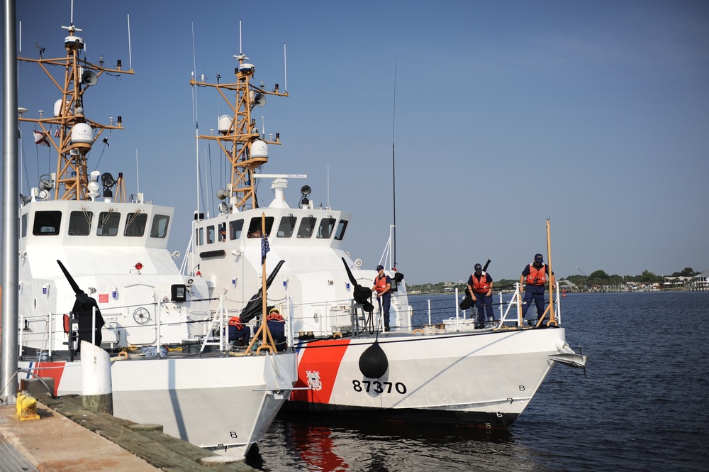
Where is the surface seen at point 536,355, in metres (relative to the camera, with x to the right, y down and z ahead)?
(3.52, 2.31, 13.49)

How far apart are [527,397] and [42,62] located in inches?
573

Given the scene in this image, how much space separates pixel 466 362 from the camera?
14.0m

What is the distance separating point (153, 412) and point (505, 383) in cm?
697

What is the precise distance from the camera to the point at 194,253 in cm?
2105

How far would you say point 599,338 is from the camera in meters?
35.3

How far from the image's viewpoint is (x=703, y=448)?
1288 centimetres

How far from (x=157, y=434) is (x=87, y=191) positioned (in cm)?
1160

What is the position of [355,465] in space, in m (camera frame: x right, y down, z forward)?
(0.02, 4.01, 12.16)

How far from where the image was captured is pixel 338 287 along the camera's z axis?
1752cm

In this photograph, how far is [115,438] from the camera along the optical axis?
708cm

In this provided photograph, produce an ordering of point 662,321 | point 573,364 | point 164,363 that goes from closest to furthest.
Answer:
point 164,363
point 573,364
point 662,321

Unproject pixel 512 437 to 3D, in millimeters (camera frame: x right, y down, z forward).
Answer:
(3213, 4083, 14125)

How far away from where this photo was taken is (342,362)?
1505 cm

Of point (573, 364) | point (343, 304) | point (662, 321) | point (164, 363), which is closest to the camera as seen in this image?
point (164, 363)

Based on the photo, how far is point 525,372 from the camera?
44.9ft

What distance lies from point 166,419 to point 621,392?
13.3 m

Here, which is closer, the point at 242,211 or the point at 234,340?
the point at 234,340

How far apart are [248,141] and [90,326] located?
37.5ft

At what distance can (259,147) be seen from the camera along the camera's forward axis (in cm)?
2119

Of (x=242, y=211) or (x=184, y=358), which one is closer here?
(x=184, y=358)

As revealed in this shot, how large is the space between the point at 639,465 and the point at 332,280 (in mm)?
8307
